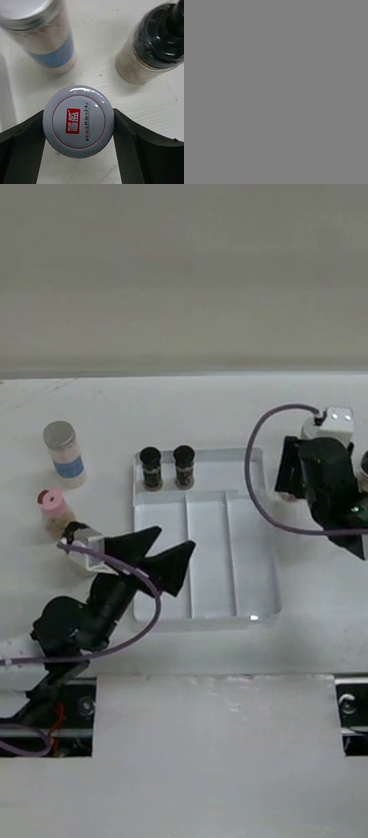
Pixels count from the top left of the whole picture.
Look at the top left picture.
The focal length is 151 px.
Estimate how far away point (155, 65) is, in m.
0.150
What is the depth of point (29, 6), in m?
0.098
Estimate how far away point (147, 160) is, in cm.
6.2
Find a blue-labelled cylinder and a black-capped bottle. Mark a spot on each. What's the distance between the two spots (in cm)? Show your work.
Blue-labelled cylinder: at (47, 46), depth: about 14.1 cm
Black-capped bottle: at (162, 42), depth: about 13.1 cm
Offset in the image plane: about 10.3 cm
Depth offset = 14.1 - 13.1 = 1.0 cm
Total distance = sqrt(offset in the image plane^2 + depth offset^2) = sqrt(10.3^2 + 1.0^2) = 10.3 cm
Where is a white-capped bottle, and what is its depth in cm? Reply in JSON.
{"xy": [78, 115], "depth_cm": 12.3}
